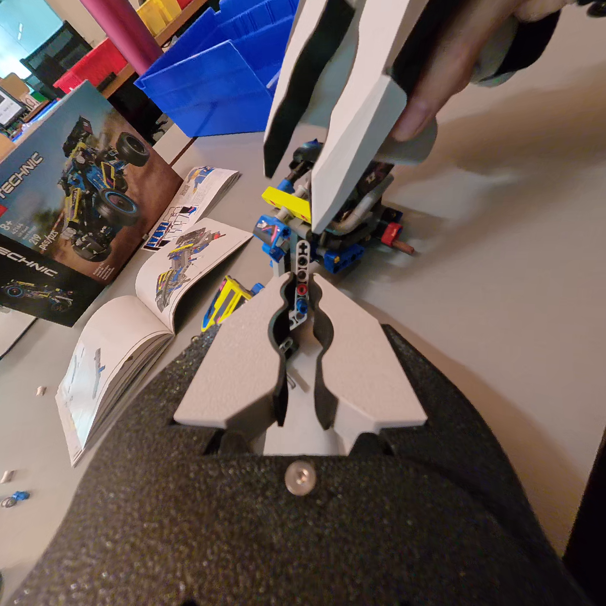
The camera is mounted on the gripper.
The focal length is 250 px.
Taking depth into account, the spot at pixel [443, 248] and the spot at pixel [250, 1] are 54.5 cm apart.
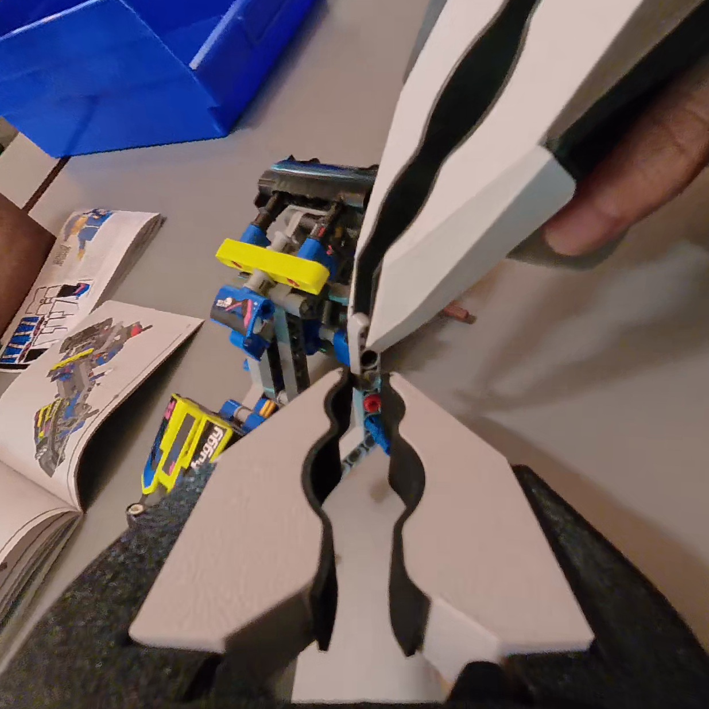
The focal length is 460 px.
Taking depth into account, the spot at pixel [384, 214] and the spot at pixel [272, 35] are 36.5 cm apart.
